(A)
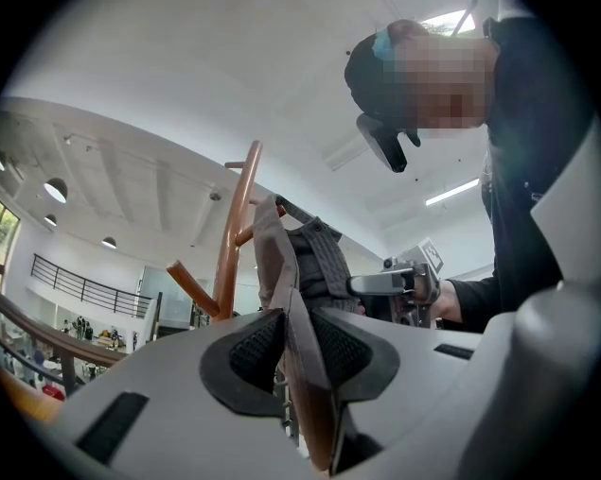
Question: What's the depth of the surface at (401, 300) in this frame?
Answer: 5.9 in

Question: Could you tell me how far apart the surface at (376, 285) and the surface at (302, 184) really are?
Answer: 52.5 in

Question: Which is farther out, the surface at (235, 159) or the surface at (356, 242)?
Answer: the surface at (356, 242)

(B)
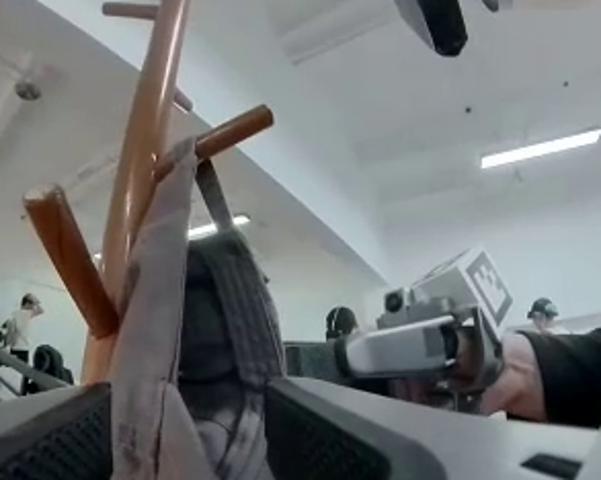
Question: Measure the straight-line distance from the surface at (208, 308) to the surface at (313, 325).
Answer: 167.6 in

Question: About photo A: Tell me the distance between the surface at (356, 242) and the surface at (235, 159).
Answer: 68.0 in

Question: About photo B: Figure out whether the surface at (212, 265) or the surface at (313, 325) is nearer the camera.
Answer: the surface at (212, 265)

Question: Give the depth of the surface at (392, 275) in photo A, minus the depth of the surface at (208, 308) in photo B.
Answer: 0.9 in

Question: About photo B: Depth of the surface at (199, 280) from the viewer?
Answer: 5.0 in

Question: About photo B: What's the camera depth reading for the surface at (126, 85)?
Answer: 34.1 in

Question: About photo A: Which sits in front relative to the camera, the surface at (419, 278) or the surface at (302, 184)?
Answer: the surface at (419, 278)

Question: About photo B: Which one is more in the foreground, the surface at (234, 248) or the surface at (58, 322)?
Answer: the surface at (234, 248)

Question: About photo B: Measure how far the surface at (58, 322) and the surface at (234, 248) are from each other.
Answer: 179.4 in

